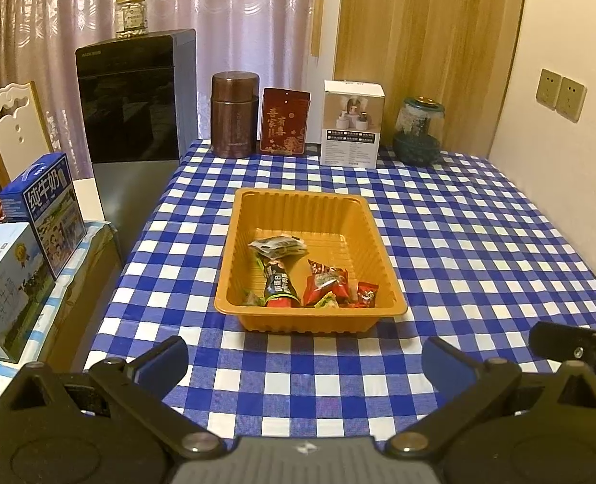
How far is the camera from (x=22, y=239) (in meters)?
0.661

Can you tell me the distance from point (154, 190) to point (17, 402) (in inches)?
42.82

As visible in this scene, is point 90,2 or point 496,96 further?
point 90,2

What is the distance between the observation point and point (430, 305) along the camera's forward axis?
47.8 centimetres

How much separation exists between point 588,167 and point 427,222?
402 millimetres

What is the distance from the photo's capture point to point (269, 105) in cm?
77.3

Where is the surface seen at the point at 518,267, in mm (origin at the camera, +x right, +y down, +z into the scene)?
(400, 44, 559)

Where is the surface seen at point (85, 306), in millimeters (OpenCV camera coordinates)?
(-627, 185, 904)

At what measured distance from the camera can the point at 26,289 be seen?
26.32 inches

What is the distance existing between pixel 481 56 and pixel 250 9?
109.6 cm

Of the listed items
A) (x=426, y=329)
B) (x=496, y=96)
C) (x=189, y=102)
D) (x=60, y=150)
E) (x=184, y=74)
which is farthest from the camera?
(x=60, y=150)

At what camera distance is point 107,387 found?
7.4cm

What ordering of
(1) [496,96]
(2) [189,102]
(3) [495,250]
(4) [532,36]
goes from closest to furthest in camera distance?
(3) [495,250]
(4) [532,36]
(1) [496,96]
(2) [189,102]

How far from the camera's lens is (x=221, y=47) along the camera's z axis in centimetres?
150.3

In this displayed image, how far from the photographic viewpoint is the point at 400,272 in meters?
0.536

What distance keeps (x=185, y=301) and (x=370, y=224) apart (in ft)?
0.952

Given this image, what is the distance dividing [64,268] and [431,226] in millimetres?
950

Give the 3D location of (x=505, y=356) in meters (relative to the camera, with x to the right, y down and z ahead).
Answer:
(0.277, 0.152, 0.401)

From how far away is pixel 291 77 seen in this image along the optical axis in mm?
1621

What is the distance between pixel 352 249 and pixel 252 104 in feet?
1.432

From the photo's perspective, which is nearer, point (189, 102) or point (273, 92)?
point (273, 92)

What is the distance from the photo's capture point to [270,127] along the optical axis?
80.5cm

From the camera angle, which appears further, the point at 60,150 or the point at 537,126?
the point at 60,150
